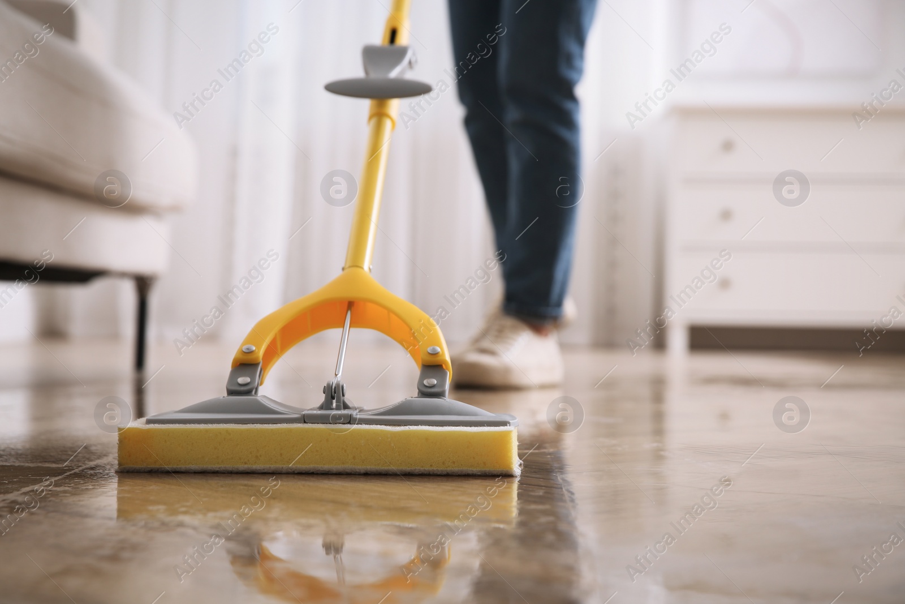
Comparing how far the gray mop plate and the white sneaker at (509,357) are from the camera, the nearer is the gray mop plate.
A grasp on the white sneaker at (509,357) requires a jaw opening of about 8.8 centimetres.
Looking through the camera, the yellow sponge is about 75.3 centimetres away.
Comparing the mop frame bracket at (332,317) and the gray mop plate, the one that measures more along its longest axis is the gray mop plate.
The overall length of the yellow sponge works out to 26.7 centimetres.
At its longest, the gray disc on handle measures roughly 8.6 centimetres.
